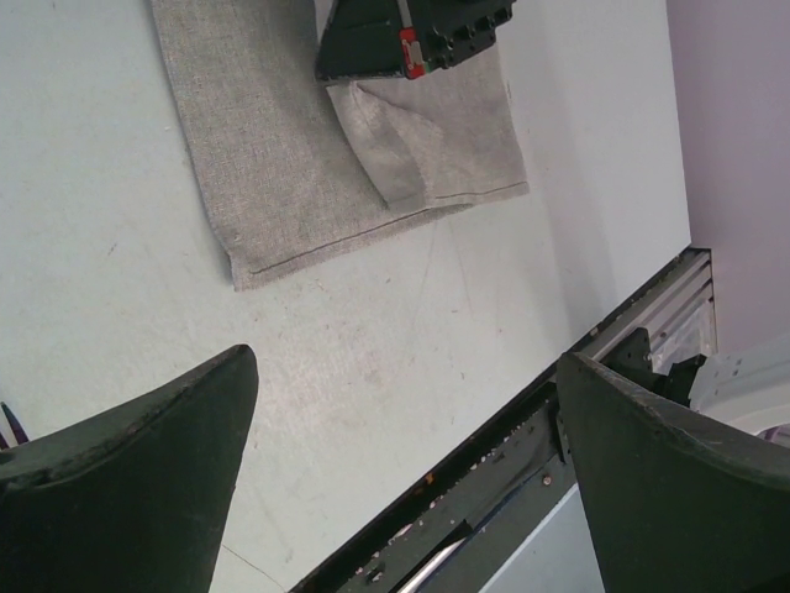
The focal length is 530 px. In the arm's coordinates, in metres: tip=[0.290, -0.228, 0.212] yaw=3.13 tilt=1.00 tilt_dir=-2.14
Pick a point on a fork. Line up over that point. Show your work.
Fork: at (11, 419)
Spot straight below the gripper: (181, 307)
Error right in the picture ≈ -0.082 m
Error up in the picture ≈ -0.050 m
Picture right, in the arm's axes = (cos(yaw), sin(yaw)) = (cos(3.13), sin(3.13)) = (-1.000, 0.012)
Picture up, in the arm's axes = (-sin(yaw), cos(yaw)) = (-0.012, -1.000)
Move = error right × picture right + error up × picture up = -0.082 × (-1.000, 0.012) + (-0.050) × (-0.012, -1.000) = (0.083, 0.049) m
New position = tip + move = (0.290, -0.228) + (0.083, 0.049) = (0.373, -0.179) m
Distance to move = √(0.083² + 0.049²) = 0.096 m
Lined up already (within 0.02 m)? 0.096 ≥ 0.02, so no
